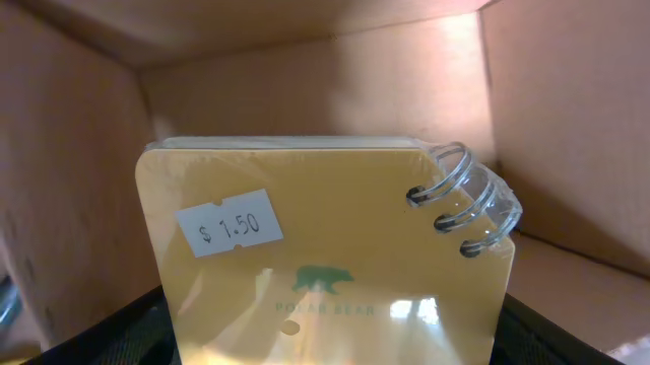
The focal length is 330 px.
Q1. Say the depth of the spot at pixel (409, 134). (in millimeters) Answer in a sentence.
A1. From where the picture was taken, the spot at pixel (409, 134) is about 180 millimeters away.

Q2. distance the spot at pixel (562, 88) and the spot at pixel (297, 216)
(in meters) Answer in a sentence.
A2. Going straight from the spot at pixel (562, 88) to the spot at pixel (297, 216) covers 0.15 meters.

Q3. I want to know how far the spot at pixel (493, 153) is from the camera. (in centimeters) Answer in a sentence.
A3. The camera is separated from the spot at pixel (493, 153) by 19 centimeters.

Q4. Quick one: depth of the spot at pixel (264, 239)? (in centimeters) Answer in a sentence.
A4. Along the camera's viewing axis, the spot at pixel (264, 239) is 7 centimeters out.

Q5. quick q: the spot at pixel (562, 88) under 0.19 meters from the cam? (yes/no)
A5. Yes.

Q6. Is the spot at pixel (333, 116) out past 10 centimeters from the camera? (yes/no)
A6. Yes.

